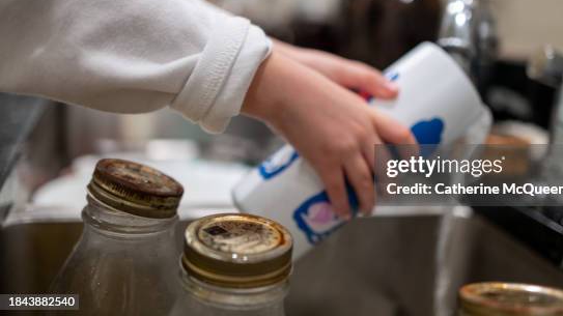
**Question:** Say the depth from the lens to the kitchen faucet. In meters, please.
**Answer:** 0.820 m.

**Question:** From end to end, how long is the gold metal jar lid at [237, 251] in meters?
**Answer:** 0.058 m.

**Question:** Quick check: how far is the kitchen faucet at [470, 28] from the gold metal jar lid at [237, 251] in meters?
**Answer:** 0.381 m.

